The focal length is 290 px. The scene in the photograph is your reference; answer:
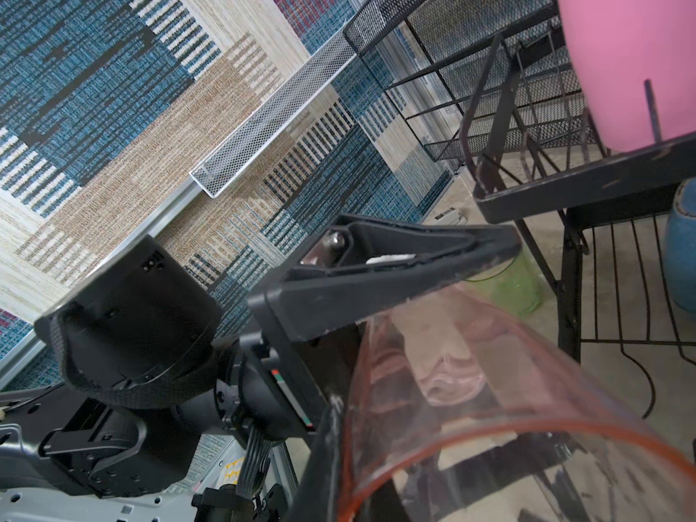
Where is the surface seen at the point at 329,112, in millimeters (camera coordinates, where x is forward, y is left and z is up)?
(638, 40, 302)

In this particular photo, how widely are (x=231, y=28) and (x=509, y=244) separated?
2.126ft

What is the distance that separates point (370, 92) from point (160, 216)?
1.651 ft

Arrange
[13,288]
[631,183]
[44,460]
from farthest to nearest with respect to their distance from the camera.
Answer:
[13,288]
[44,460]
[631,183]

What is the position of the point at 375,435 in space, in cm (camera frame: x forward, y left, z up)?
(7.1, -0.7, -3.9)

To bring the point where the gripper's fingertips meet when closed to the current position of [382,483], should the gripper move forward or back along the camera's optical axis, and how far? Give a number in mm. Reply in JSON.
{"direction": "back", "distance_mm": 31}

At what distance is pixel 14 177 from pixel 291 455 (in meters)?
0.597

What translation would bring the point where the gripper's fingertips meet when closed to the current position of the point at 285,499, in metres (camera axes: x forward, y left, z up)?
(0.355, 0.096, -0.290)

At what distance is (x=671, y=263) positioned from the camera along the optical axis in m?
0.236

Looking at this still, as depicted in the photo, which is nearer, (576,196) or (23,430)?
(576,196)

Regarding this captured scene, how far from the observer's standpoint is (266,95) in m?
0.580

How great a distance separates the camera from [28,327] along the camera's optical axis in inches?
18.85

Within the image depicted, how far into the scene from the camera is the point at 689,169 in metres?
0.113

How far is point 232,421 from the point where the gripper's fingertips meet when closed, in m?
0.089

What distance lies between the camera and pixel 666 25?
13.6cm

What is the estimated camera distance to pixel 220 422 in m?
0.161

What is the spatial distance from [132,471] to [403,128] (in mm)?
739

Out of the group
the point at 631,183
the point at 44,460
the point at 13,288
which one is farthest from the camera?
the point at 13,288

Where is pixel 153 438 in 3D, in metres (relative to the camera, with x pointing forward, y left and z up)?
(0.165, 0.110, -0.093)

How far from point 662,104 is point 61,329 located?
12.23 inches

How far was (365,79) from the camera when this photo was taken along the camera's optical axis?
2.158 feet

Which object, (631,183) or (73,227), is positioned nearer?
(631,183)

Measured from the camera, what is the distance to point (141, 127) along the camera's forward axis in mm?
499

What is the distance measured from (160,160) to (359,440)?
1.962 feet

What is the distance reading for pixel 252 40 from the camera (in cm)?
55.3

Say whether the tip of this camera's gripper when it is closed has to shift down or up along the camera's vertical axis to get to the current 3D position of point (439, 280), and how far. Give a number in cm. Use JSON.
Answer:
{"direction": "up", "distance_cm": 4.4}

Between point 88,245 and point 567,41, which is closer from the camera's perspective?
point 567,41
